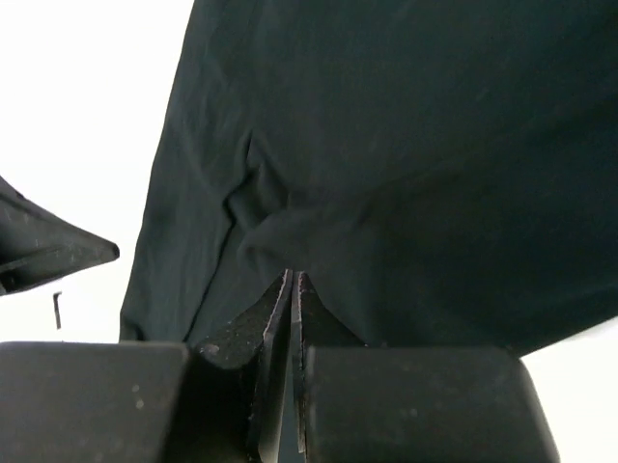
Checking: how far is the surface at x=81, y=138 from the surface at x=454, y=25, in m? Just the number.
0.498
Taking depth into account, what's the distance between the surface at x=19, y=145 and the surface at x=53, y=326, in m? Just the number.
0.408
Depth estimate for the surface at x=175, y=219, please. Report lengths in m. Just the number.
0.333
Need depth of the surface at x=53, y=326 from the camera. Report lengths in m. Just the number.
0.829
